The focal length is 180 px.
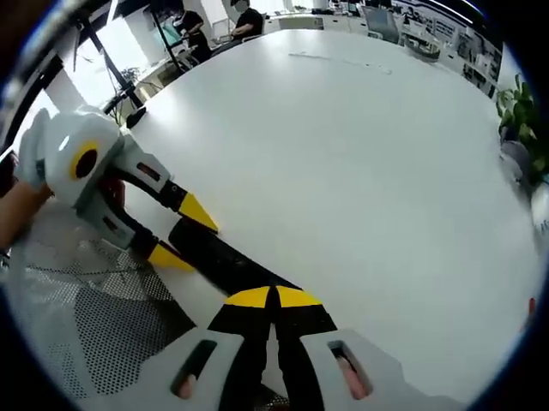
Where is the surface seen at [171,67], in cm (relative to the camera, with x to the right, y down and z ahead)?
(-130.9, -179.9, 154.4)

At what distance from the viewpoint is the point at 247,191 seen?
199mm

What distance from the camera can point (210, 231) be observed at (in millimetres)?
177

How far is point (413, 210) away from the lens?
0.480 feet

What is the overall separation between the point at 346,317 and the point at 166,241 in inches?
8.19

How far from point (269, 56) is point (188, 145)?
431 mm

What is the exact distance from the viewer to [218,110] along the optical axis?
0.998 feet

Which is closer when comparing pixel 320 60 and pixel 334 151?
pixel 334 151

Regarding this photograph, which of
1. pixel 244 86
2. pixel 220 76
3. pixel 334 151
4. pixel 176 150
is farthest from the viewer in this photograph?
pixel 220 76

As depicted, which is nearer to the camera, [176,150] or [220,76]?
[176,150]

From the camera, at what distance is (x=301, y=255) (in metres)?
0.155

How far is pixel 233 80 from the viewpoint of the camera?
368 mm

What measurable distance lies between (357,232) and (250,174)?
133mm

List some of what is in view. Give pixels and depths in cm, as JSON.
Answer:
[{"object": "remote", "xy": [219, 255], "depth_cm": 16.0}]

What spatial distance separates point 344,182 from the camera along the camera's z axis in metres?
0.178

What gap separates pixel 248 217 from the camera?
0.184 m

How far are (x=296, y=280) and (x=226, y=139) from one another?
214 mm

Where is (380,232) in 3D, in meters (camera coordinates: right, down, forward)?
(0.101, 0.025, 0.147)
